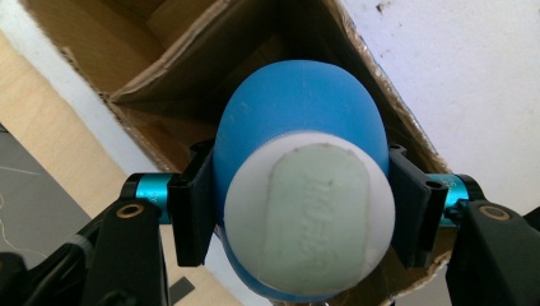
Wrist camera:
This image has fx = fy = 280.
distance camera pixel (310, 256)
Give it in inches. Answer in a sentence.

In camera coordinates, pixel (310, 256) has a depth of 2.6 inches.

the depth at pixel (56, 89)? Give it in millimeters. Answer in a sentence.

Pixel (56, 89) appears at a camera distance of 290 millimeters.

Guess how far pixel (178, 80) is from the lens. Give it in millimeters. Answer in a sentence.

Pixel (178, 80) lies at roughly 147 millimeters from the camera.

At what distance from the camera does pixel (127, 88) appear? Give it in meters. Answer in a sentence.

Seen from the camera, pixel (127, 88) lies at a depth of 0.112 meters.

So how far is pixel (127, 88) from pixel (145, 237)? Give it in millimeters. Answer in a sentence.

A string stretched from pixel (127, 88) to pixel (145, 237) would measure 74 millimeters.

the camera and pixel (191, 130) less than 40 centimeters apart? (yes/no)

yes

